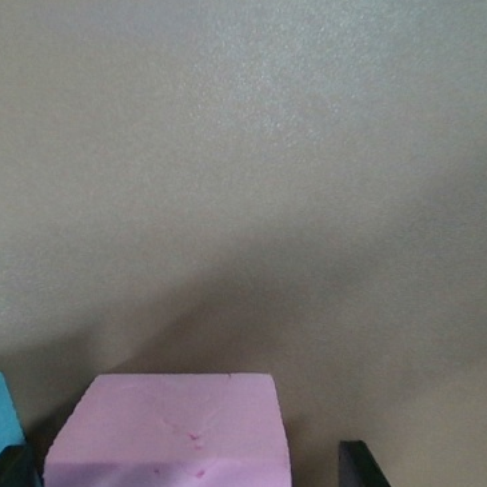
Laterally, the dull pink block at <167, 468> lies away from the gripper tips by 3mm to the left.
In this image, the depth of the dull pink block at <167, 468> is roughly 129mm.
